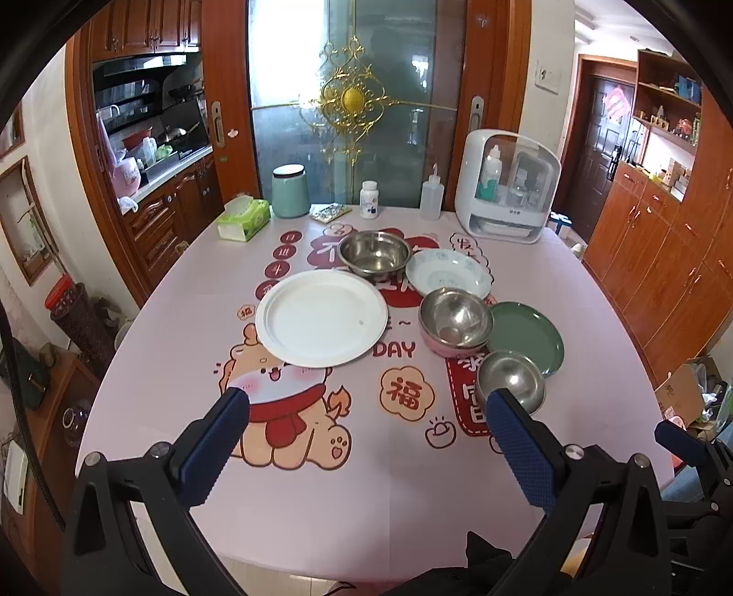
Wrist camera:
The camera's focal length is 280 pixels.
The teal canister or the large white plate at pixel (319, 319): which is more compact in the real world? the teal canister
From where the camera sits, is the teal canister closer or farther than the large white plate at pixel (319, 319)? farther
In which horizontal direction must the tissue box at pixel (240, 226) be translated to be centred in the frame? right
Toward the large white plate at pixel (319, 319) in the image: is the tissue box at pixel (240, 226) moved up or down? down
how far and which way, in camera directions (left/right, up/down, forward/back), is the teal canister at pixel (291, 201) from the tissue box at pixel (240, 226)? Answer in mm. 109 mm right, then 92 mm up, then 88 mm forward
